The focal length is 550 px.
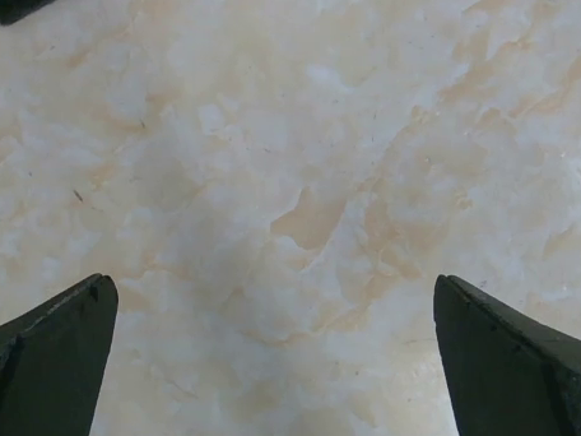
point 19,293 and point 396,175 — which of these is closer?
point 396,175

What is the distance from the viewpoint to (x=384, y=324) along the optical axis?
0.282 meters

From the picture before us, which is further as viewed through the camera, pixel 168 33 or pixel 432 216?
pixel 168 33

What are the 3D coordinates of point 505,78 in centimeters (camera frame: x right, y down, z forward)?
(10.9, -7.1, 28.2)

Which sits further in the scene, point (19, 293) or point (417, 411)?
point (19, 293)

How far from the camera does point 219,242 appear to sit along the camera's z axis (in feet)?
0.979

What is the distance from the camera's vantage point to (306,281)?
29.0cm

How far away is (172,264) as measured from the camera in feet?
0.990

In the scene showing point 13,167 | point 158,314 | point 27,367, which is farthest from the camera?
point 13,167

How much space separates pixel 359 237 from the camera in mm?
287

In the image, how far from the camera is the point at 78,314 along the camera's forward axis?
0.406 feet

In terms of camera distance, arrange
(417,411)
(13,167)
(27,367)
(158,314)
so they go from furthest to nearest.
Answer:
(13,167) > (158,314) > (417,411) > (27,367)

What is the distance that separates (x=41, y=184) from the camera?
1.043 ft

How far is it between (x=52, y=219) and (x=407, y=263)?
201 mm

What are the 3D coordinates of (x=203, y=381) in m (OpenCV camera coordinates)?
(-0.047, 0.088, 0.294)

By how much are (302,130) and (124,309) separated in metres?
0.139

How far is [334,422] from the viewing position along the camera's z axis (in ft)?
0.925

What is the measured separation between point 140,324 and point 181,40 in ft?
0.530

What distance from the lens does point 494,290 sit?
0.275 m

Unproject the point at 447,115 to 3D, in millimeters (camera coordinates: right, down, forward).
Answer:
(80, -53, 285)

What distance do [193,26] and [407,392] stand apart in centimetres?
22.9

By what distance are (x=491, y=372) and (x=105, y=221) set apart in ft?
0.818

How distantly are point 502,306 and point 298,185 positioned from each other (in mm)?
184
